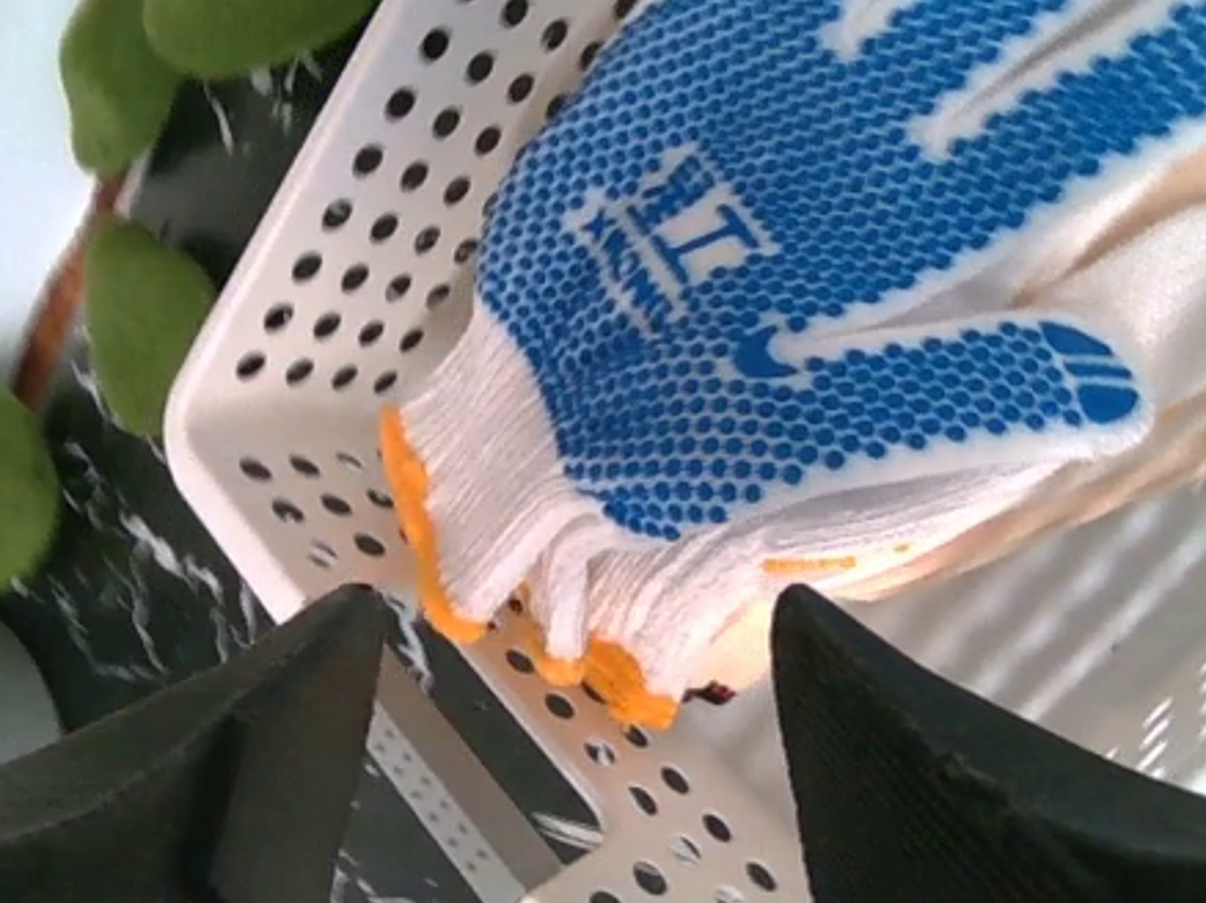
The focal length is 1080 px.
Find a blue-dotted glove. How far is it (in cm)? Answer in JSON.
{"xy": [943, 37], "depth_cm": 19.6}
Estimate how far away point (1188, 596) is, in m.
0.22
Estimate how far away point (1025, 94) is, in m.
0.19
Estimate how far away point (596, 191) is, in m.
0.23
